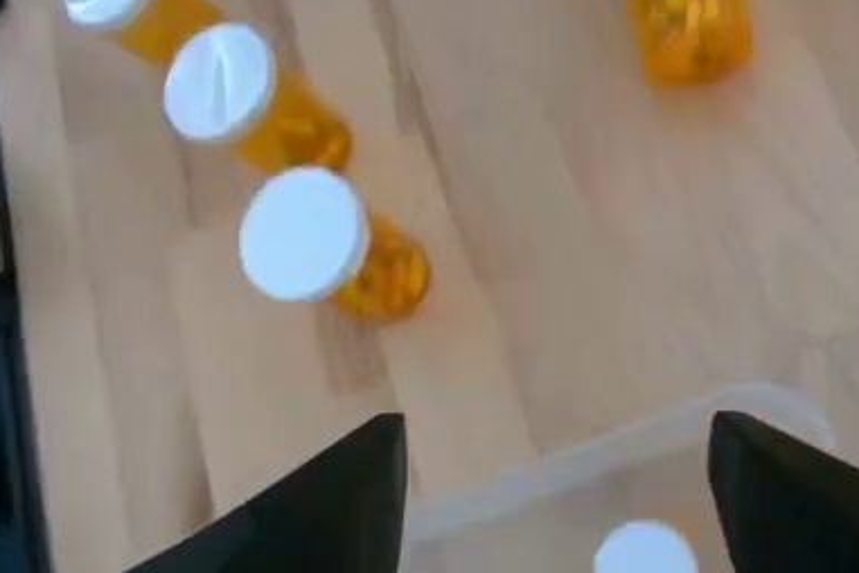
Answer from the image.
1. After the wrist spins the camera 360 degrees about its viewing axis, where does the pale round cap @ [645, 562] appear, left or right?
Right
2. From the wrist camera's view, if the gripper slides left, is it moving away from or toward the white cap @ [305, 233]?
Toward
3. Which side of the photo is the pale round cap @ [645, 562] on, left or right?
Right
